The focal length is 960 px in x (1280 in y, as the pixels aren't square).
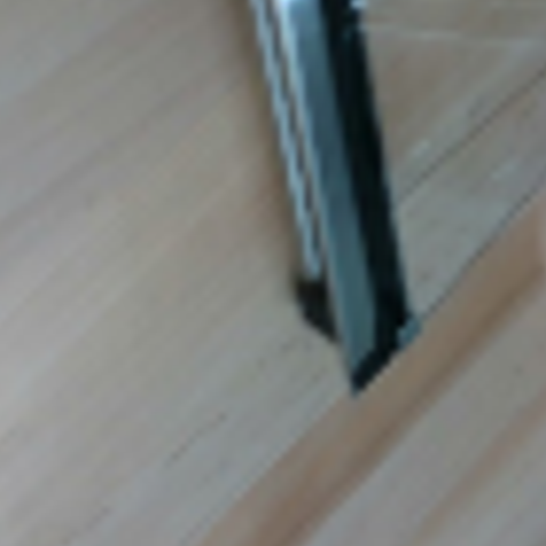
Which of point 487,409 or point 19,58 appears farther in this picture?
point 487,409

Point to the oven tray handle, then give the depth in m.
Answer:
(323, 97), 0.320 m

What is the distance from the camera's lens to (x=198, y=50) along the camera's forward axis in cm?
31.8

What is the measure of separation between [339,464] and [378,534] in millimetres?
38

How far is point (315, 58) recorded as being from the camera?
315mm

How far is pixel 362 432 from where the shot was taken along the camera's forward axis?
0.39 metres

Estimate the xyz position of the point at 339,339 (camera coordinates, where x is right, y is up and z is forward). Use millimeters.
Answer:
(24, -18, 344)

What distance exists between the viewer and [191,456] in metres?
0.35

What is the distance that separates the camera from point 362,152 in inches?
13.09

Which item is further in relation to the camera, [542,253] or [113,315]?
[542,253]

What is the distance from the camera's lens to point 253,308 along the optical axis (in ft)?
1.15

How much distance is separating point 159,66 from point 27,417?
94 millimetres

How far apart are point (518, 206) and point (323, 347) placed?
0.10 metres

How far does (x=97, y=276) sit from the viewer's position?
31.6 cm

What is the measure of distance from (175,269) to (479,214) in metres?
0.14

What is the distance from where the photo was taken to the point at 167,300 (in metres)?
0.33

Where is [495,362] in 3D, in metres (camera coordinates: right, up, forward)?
(0.100, -0.030, 0.430)

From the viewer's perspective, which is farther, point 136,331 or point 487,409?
point 487,409
